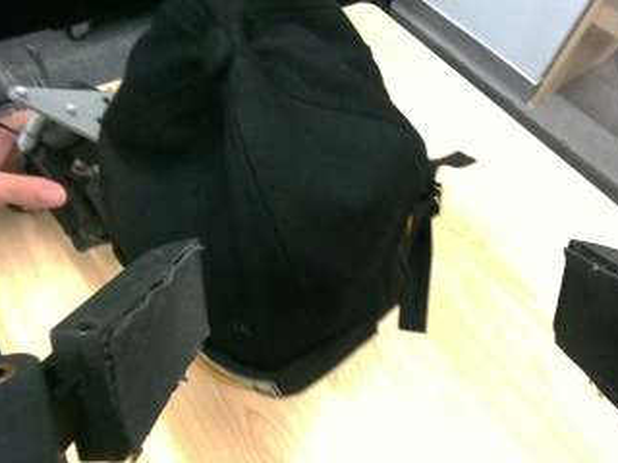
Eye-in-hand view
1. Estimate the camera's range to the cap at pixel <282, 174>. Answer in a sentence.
The z-distance from the camera to the cap at pixel <282, 174> is 0.15m.
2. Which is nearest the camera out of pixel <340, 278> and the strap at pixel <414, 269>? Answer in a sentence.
Of pixel <340, 278> and the strap at pixel <414, 269>, nearest the camera position is pixel <340, 278>.
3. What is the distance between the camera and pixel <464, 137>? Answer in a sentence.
From where the picture was taken, pixel <464, 137> is about 0.51m away.
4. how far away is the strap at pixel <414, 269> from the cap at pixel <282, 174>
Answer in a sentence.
The Euclidean distance from the cap at pixel <282, 174> to the strap at pixel <414, 269> measures 0.12m.
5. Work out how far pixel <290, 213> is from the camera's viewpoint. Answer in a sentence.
Looking through the camera, pixel <290, 213> is about 0.15m away.
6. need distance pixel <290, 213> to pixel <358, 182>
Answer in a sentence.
Pixel <290, 213> and pixel <358, 182> sit about 0.03m from each other.
